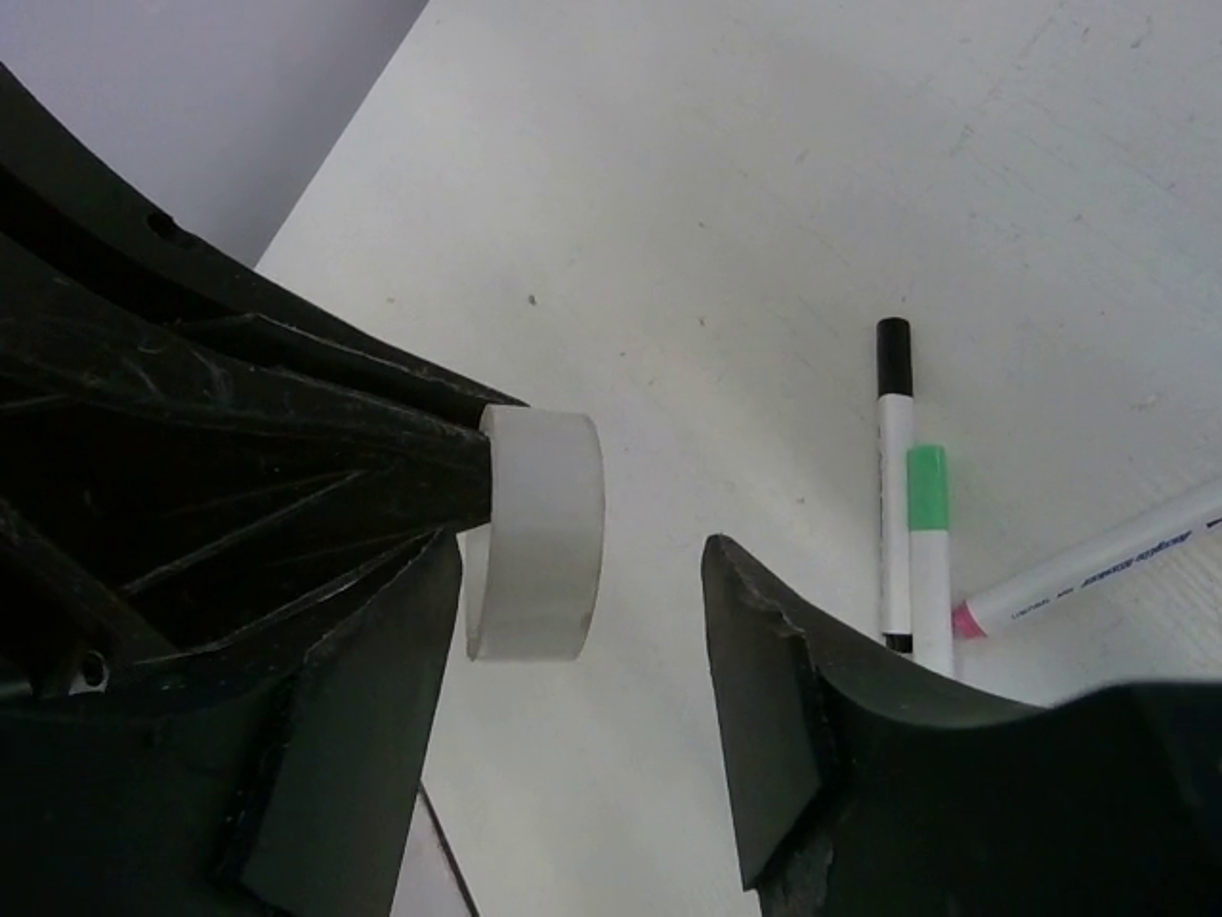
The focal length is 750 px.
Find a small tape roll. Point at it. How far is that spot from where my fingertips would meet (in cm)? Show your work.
Where the fingertips would meet: pixel (579, 553), depth ~ 14.9 cm
Small tape roll: pixel (537, 558), depth ~ 12.9 cm
Forward = object depth - fingertip depth = 12.9 - 14.9 = -2.0 cm
Right of the fingertips ~ -0.6 cm
Down from the fingertips ~ -0.1 cm
Total distance = sqrt(forward**2 + right**2 + down**2) = sqrt((-2.0)**2 + (-0.6)**2 + (-0.1)**2) = 2.1 cm
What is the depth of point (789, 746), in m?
0.08
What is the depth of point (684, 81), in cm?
36.5
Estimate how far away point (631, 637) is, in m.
0.33
